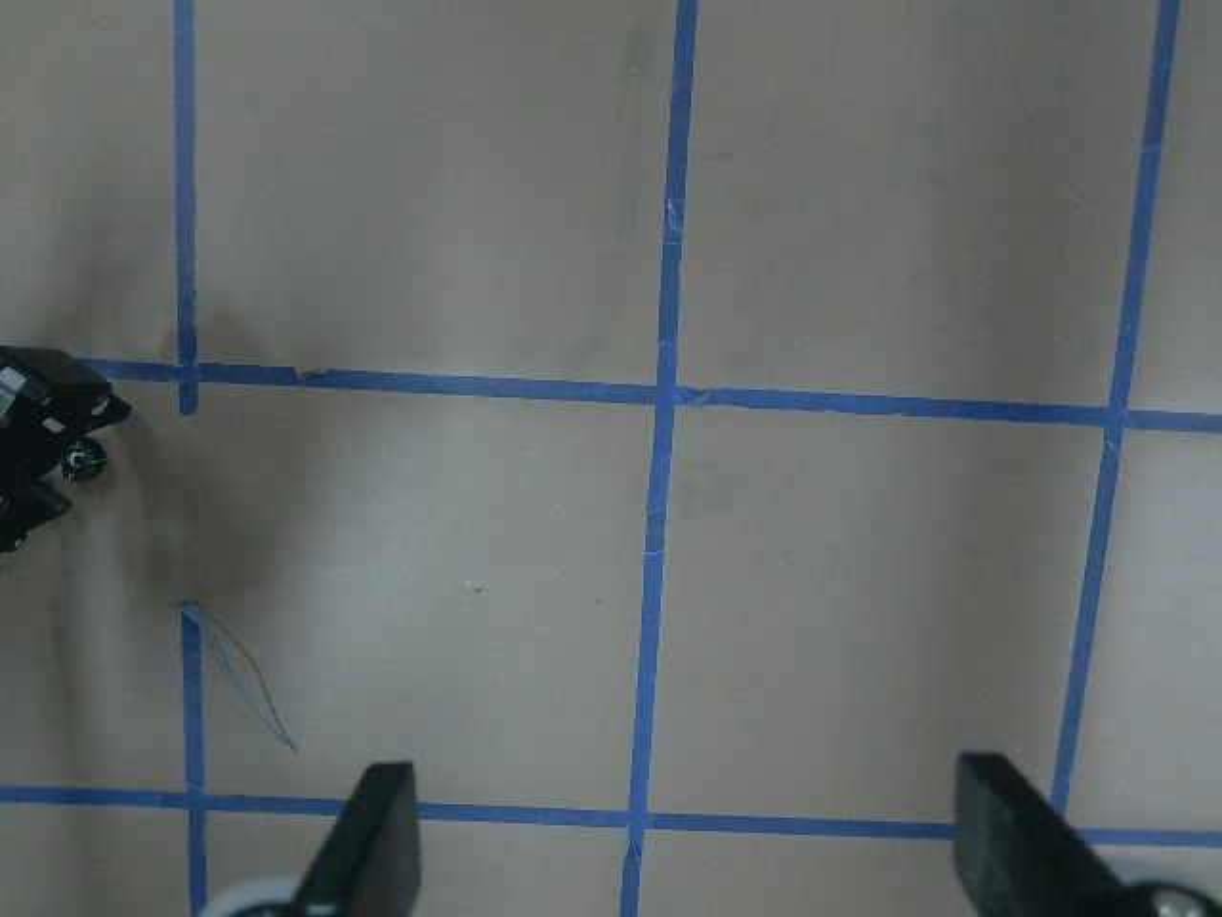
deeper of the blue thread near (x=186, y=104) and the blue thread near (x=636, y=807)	blue thread near (x=636, y=807)
